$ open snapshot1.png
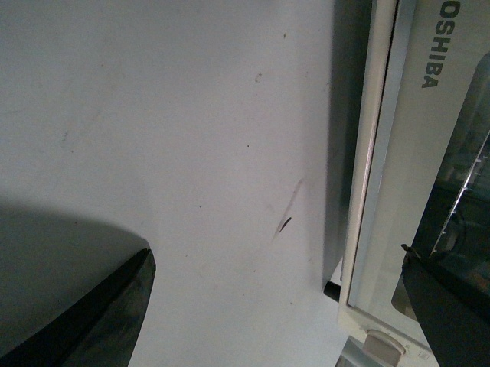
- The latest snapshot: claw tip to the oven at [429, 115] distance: 10.6 centimeters
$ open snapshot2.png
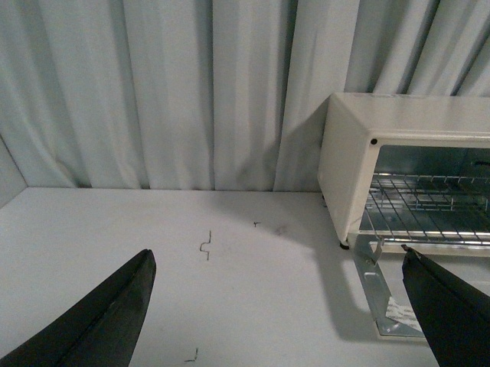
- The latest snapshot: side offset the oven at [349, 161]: right by 13.6 centimeters
